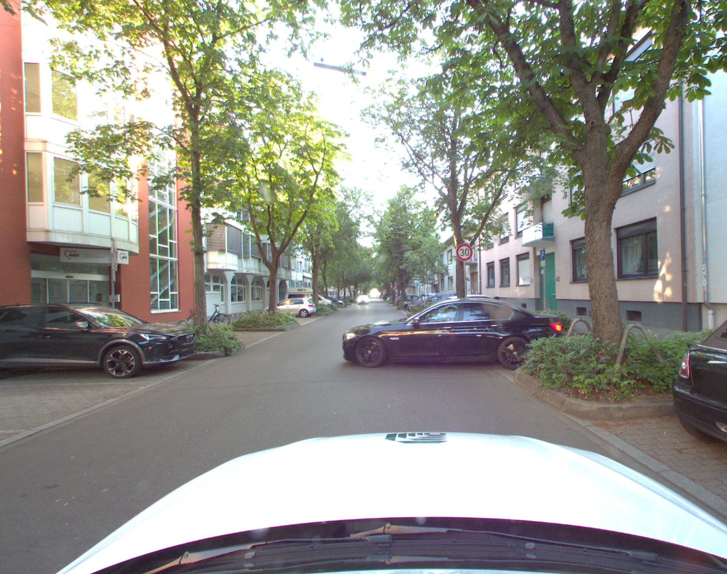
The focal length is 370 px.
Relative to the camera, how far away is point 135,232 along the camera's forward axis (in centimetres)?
1677

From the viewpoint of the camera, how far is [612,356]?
4724mm

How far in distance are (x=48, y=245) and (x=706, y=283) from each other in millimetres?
20404

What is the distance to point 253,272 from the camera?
3082cm

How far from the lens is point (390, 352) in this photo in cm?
803

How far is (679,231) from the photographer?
385 inches

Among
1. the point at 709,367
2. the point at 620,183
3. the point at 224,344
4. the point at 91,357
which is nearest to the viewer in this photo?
the point at 709,367

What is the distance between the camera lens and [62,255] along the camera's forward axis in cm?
1456

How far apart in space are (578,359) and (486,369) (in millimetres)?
2551

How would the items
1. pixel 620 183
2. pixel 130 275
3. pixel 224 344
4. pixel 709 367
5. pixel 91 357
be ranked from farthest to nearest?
pixel 130 275, pixel 224 344, pixel 91 357, pixel 620 183, pixel 709 367

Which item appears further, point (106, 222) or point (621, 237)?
point (106, 222)

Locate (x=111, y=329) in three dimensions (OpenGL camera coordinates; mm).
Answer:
(-5167, -885, -8497)

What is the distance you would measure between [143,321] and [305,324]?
12821mm

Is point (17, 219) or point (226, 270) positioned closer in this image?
point (17, 219)

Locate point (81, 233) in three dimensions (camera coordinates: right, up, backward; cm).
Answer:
(-943, 178, -1406)

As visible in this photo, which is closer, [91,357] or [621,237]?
[91,357]

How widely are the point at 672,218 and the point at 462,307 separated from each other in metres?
7.45

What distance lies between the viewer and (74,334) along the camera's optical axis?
27.2ft

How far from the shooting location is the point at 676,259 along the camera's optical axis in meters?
9.90

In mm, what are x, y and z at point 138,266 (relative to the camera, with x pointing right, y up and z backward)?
(-10303, 912, -18889)

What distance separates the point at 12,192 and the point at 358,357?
1242cm

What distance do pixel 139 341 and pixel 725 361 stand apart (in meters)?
9.39

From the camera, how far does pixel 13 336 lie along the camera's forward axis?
8.46m
